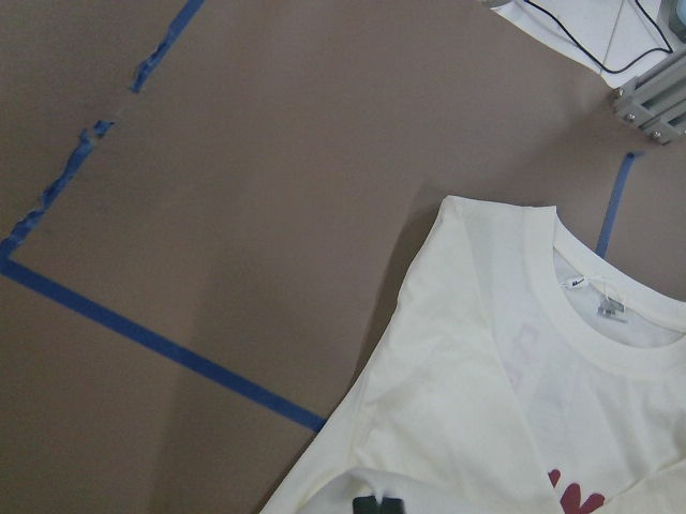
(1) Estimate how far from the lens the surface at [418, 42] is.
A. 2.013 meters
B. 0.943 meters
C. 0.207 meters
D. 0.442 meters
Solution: D. 0.442 meters
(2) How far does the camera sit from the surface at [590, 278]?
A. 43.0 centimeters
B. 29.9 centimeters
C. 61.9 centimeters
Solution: A. 43.0 centimeters
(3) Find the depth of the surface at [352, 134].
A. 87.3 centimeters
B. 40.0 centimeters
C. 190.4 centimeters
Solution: B. 40.0 centimeters
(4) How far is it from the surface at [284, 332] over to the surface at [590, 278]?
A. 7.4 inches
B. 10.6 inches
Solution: B. 10.6 inches
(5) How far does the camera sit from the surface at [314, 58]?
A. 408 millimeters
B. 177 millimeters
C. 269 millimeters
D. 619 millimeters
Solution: A. 408 millimeters
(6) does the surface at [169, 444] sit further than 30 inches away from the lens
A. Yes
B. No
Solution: B. No
